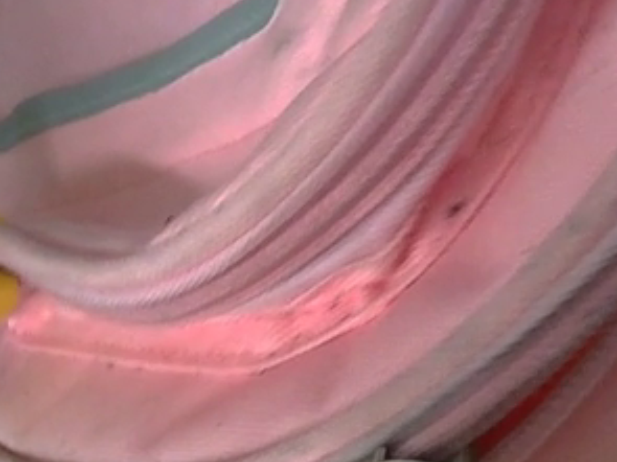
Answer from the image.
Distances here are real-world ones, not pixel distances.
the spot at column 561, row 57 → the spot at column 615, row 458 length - 49 millimeters
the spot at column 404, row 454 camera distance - 90 millimeters
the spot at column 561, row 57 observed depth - 98 millimeters
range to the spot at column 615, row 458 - 93 millimeters
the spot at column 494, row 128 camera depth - 99 millimeters
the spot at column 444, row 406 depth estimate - 89 millimeters
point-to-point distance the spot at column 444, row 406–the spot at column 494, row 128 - 34 millimeters
